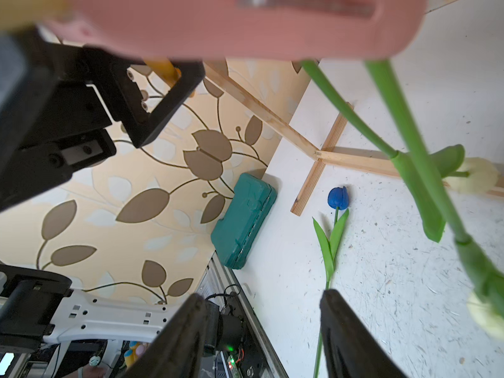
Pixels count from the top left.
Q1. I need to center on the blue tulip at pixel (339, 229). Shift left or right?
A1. right

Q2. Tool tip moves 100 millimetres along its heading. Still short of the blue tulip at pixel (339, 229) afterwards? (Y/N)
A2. Y.

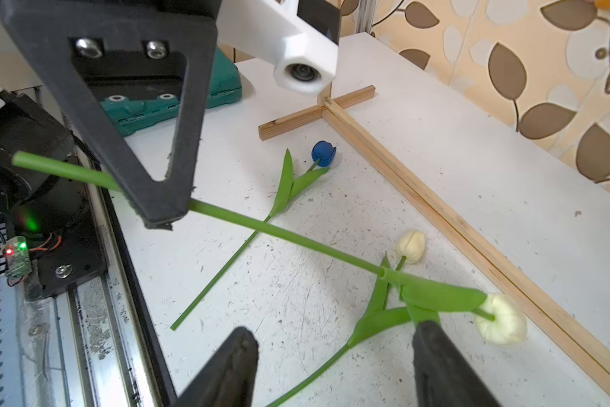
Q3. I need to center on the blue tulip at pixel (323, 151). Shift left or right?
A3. left

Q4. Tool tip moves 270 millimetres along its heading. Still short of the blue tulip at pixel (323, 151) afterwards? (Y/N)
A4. Y.

